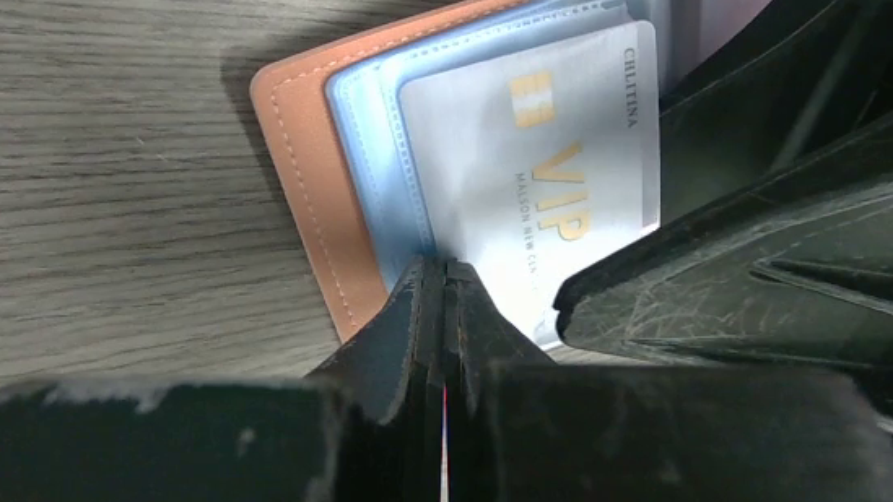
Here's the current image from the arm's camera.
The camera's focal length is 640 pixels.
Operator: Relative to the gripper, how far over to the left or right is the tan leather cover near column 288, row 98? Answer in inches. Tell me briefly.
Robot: Best guess: 1.1 inches to the left.
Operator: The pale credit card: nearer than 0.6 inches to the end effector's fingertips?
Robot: no
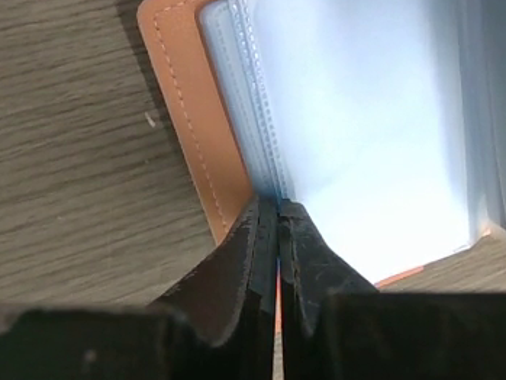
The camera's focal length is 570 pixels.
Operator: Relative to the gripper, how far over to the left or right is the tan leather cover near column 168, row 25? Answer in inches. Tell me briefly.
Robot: Best guess: 0.9 inches to the left.
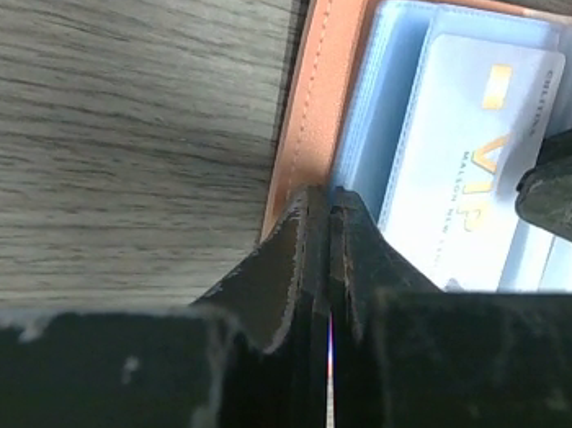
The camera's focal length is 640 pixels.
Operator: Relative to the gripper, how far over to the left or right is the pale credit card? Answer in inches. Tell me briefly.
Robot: Best guess: 1.5 inches to the right.
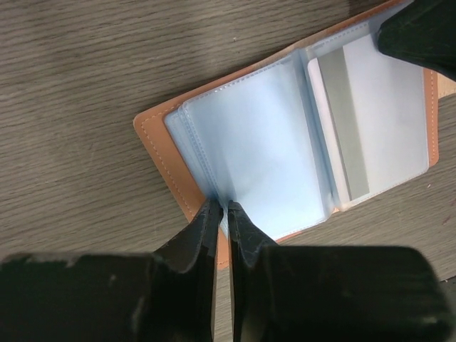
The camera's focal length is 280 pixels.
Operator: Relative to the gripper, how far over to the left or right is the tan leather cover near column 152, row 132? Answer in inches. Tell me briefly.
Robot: Best guess: 1.2 inches to the left.
